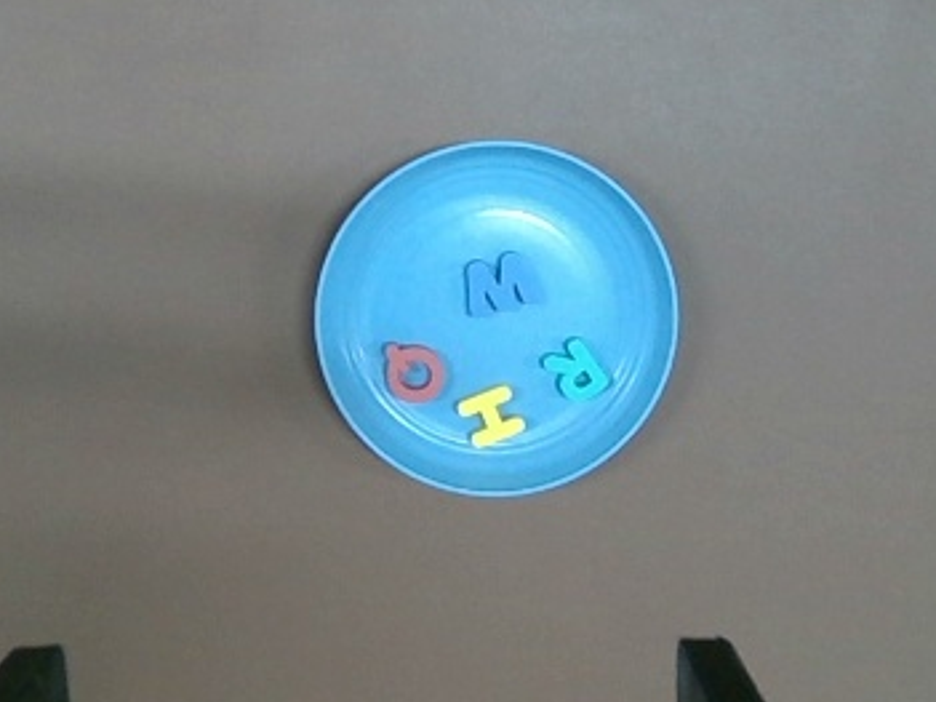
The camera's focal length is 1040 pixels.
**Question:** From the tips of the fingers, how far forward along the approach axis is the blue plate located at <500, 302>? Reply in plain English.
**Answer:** Along where the gripper points, the separation between its tips and the blue plate located at <500, 302> is 41.4 cm.

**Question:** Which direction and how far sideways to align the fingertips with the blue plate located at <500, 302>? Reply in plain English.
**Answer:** Measured left/right from the fingertips, the blue plate located at <500, 302> sits 4.7 cm right.

